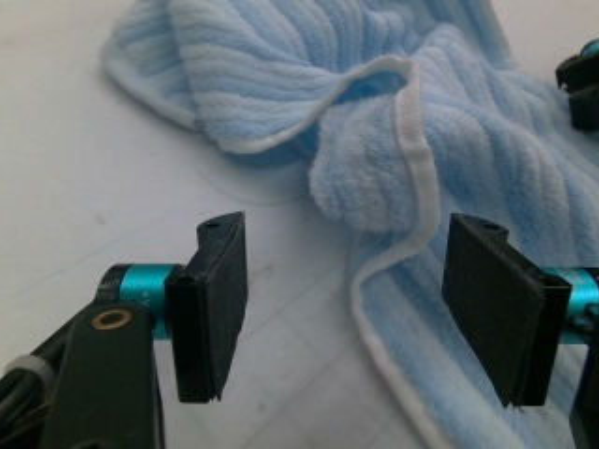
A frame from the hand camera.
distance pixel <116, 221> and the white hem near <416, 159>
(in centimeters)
About 10.8 cm.
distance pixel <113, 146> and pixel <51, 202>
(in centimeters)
About 3.6 cm.
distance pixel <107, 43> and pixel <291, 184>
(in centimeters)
About 11.8 cm.
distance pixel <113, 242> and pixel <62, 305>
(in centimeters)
About 2.7 cm.
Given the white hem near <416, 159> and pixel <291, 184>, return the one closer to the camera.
The white hem near <416, 159> is closest.
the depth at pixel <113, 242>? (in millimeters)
It's roughly 145 mm from the lens.
